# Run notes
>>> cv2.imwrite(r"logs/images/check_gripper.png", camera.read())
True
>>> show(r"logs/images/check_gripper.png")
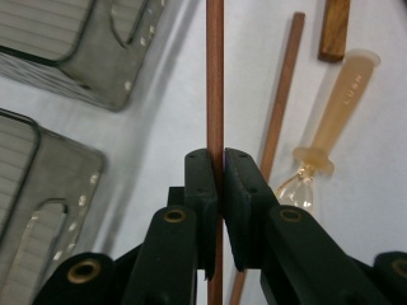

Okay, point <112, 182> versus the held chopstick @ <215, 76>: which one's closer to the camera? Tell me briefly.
The held chopstick @ <215, 76> is in front.
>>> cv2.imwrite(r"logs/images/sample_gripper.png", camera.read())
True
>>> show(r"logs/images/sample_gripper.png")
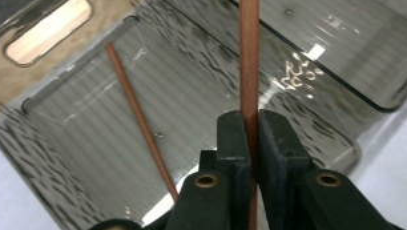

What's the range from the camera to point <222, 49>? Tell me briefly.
That's 21.0 cm.
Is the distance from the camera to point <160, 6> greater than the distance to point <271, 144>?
Yes
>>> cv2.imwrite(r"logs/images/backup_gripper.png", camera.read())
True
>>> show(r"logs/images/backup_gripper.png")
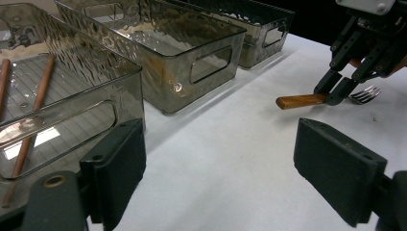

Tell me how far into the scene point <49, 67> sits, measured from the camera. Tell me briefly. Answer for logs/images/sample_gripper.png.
Roughly 29.5 cm from the viewpoint.
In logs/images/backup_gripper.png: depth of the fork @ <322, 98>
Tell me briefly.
Close to 27.5 cm.
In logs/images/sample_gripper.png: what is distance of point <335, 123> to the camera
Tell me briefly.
22.8 cm from the camera.
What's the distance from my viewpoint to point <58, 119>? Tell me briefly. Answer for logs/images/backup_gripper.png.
About 14.3 cm.
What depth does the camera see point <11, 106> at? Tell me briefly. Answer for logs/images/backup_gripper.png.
23.6 cm or so.
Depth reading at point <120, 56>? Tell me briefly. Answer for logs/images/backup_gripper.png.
It's roughly 19.9 cm from the lens.
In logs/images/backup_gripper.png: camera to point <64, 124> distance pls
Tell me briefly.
22.1 cm.
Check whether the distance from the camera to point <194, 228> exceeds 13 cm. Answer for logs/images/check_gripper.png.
No
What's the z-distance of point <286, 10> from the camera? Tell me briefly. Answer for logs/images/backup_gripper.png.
41.6 cm, roughly.
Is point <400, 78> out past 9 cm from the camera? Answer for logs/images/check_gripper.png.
Yes
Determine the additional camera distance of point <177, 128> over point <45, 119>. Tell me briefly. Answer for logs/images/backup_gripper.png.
Around 10.4 cm deeper.
